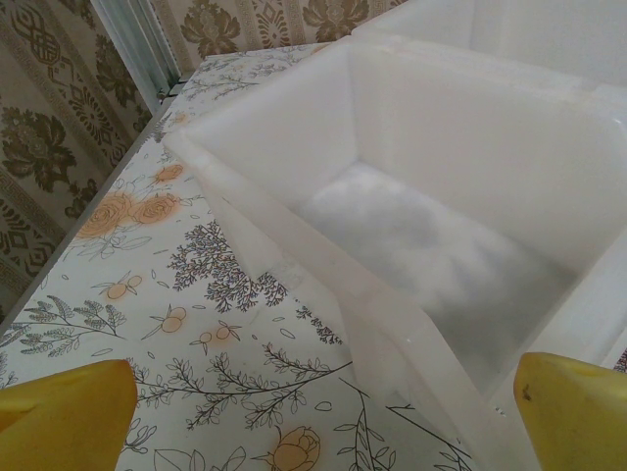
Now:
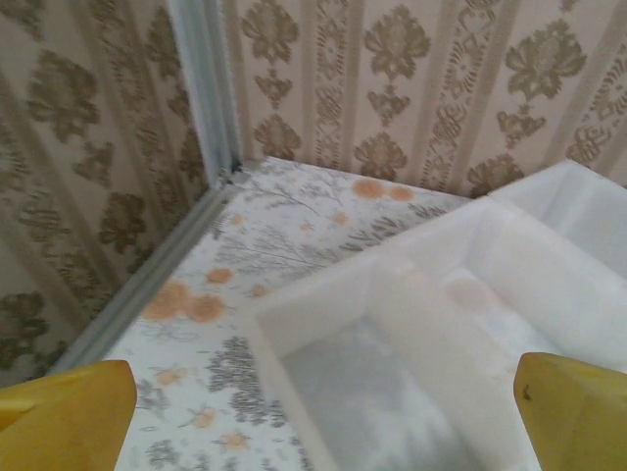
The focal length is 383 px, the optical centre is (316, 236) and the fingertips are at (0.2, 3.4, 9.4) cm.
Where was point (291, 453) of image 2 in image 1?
[301, 328]
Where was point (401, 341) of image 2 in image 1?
[412, 164]
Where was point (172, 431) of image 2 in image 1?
[134, 346]
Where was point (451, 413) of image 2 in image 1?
[502, 224]
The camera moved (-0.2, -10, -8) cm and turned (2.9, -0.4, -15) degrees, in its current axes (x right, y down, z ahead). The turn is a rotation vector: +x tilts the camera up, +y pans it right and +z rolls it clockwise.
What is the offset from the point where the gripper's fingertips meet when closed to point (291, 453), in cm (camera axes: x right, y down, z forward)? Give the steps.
In image 1: (301, 328)
Lens distortion: small
Without the rotation = (301, 328) rotated by (-2.9, 0.4, 15) degrees = (277, 342)
Disparity in y = 342 - 453 = -111 px
Pixels from centre = 342 - 236 = 106 px
Depth = (focal length * move down - pixels from centre * move ahead) / disparity = (383 * (-10) - 106 * (-8)) / (-111) = (-3830 - (-848)) / (-111) = -2982 / (-111) = 26.9 cm
Right of the camera ~ -1.8 cm
Down from the camera ~ 15.5 cm
From the fingertips = (right, down, depth) - fingertips = (-1.8, 15.5, 26.9) - (0.2, 3.4, 9.4) = (-2.0, 12.1, 17.5) cm
Between the fingers? no
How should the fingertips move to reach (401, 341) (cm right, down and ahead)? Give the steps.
In image 1: (412, 164)
Lens distortion: small
Without the rotation = (412, 164) rotated by (-2.9, 0.4, 15) degrees = (427, 211)
Disparity in y = 211 - 341 = -130 px
Pixels from centre = 211 - 236 = -25 px
Depth = (focal length * move down - pixels from centre * move ahead) / disparity = (383 * (-10) - (-25) * (-8)) / (-130) = (-3830 - 200) / (-130) = -4030 / (-130) = 31.0 cm
Right of the camera = (x - centre x) * depth / focal length = (401 - 316) * 31.0 / 383 = 6.9 cm
Down from the camera = (y - centre y) * depth / focal length = (341 - 236) * 31.0 / 383 = 8.5 cm
From the fingertips = (right, down, depth) - fingertips = (6.9, 8.5, 31.0) - (0.2, 3.4, 9.4) = (6.7, 5.1, 21.6) cm
Between the fingers? no
